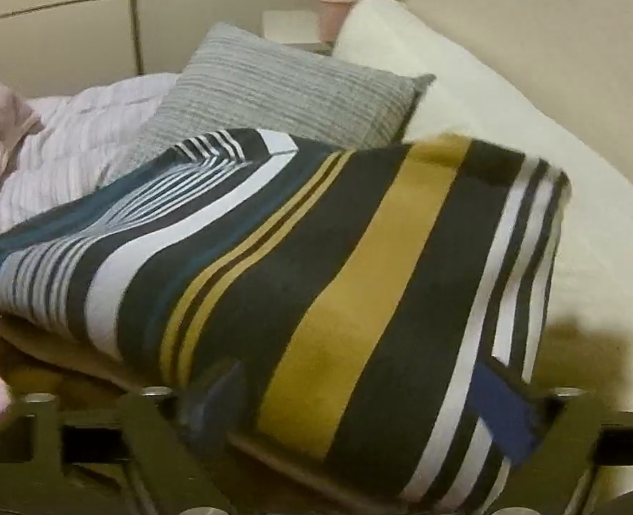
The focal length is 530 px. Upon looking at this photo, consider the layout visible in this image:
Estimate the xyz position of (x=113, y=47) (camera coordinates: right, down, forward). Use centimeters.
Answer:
(-90.5, -90.7, 206.6)

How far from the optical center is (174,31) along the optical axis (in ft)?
6.76

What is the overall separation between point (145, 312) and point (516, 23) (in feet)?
2.49

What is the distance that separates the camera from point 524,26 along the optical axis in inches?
28.06

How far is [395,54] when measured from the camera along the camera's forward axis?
0.95 metres

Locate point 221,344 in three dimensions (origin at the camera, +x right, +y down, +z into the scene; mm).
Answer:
(-38, 35, 208)

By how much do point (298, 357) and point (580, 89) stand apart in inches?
22.79

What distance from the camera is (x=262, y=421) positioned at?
0.673ft

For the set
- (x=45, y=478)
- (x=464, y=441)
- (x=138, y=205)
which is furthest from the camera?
(x=138, y=205)

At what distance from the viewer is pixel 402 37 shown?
3.199 feet

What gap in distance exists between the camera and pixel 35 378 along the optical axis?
0.28 m

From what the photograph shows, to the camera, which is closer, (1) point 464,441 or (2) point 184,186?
(1) point 464,441

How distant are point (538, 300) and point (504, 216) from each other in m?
0.05

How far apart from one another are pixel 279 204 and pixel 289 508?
15.5 cm

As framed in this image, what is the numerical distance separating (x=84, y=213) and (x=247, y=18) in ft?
6.61

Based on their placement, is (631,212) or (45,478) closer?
(45,478)

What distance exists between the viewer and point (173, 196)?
1.026 ft

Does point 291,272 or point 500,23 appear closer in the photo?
point 291,272

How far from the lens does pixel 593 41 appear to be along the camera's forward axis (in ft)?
1.80

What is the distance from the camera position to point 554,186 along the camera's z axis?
0.29m

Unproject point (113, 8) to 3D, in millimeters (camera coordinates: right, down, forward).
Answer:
(-889, -1047, 1958)

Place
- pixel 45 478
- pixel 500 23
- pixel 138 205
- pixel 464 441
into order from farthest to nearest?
pixel 500 23, pixel 138 205, pixel 464 441, pixel 45 478

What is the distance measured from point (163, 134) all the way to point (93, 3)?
161.1 cm
